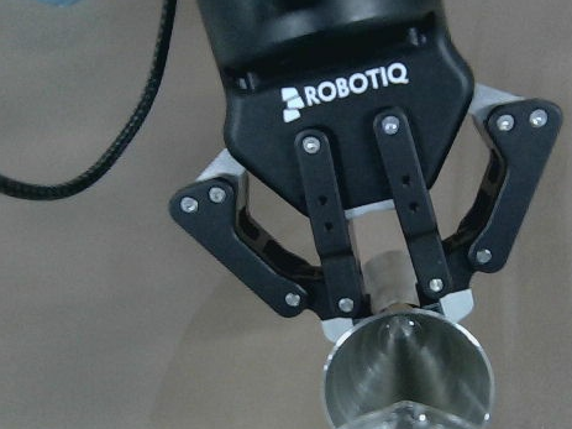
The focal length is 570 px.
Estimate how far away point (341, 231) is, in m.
0.178
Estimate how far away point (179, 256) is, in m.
0.366
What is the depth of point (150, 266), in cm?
36.6
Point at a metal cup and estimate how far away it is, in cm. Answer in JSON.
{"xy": [398, 356], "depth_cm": 18.3}
